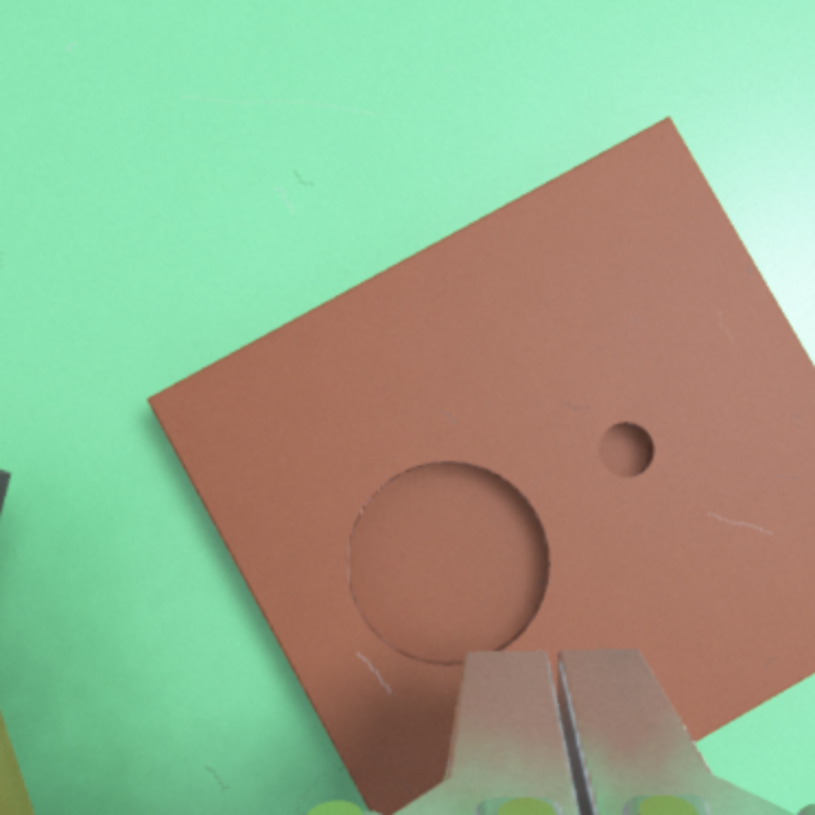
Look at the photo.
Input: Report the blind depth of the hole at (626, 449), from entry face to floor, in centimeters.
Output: 0.4
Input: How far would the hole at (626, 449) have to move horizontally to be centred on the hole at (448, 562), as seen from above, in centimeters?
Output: 3.1
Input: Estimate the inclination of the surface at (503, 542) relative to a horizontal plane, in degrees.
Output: 0
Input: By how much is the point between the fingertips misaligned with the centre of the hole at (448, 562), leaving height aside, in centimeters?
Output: 2.0
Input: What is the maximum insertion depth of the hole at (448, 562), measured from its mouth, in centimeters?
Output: 0.5
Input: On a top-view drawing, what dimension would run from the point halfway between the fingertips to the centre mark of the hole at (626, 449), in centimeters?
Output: 3.6
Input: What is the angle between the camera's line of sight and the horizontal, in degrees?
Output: 83
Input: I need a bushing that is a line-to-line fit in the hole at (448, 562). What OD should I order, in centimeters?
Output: 3.0
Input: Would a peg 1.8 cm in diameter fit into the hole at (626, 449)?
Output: No.
